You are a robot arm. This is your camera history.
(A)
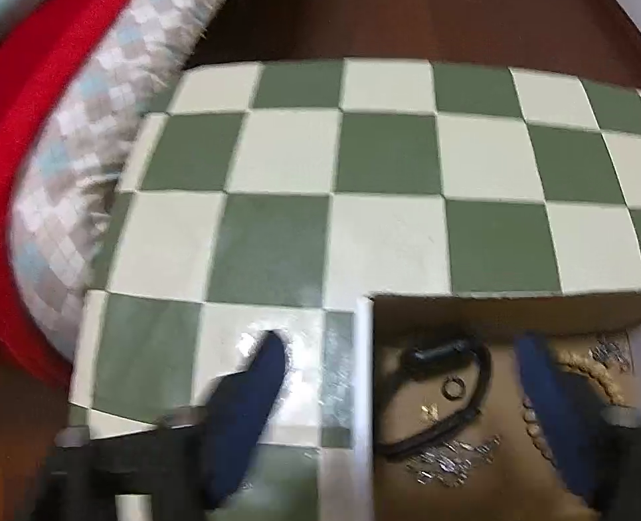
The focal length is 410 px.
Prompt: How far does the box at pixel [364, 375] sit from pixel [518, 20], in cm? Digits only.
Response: 134.8

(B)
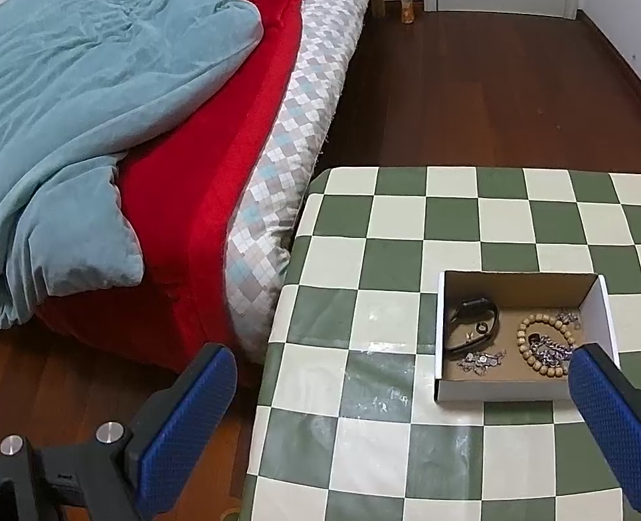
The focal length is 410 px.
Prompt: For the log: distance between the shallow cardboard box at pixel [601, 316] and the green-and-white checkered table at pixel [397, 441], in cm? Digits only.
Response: 25.0

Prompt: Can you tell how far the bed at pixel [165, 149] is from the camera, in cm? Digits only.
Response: 67.1

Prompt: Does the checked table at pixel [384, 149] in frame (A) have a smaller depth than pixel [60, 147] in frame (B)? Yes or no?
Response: Yes.

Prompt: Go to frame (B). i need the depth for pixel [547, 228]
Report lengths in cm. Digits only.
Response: 49.2

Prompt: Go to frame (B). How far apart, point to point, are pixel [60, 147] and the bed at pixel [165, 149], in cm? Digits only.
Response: 19.5

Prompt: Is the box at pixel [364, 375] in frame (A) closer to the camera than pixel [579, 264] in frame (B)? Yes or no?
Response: Yes.

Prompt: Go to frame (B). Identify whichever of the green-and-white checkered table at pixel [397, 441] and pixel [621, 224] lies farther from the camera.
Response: pixel [621, 224]

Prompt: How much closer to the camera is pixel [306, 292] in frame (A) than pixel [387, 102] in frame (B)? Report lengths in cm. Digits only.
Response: 125.5

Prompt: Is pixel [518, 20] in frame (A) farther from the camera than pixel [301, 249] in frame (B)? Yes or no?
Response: Yes.

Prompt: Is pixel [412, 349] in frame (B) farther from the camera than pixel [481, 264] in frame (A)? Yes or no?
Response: Yes.

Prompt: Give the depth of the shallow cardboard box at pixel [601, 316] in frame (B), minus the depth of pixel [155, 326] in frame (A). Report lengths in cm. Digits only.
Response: 10.1

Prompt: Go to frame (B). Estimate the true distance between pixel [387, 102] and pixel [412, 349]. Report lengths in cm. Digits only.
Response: 129.1

